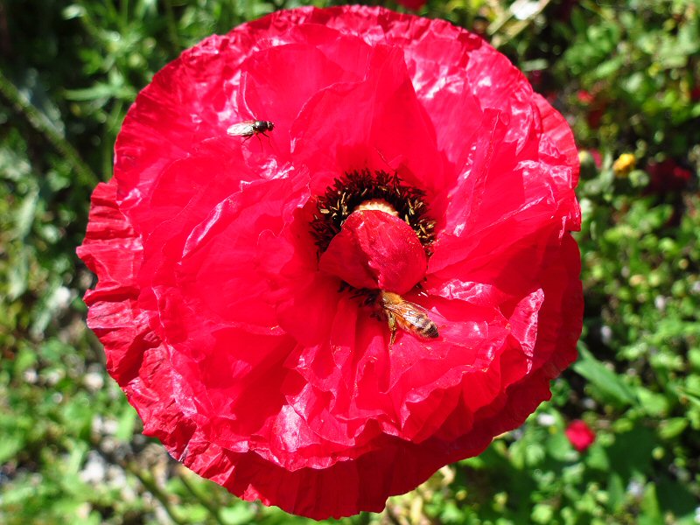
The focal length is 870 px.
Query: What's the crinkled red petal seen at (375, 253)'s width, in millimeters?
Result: About 19 mm, judging by the image.
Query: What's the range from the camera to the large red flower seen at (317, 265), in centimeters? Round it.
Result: It's roughly 18 cm from the lens.
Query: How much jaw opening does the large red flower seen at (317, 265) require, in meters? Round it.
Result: I'd say 0.10 m.
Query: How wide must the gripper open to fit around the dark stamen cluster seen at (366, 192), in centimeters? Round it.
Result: Just about 2 cm.
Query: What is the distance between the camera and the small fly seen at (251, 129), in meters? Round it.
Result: That's 0.16 m.
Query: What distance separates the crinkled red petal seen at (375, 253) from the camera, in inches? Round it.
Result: Maybe 7 in.
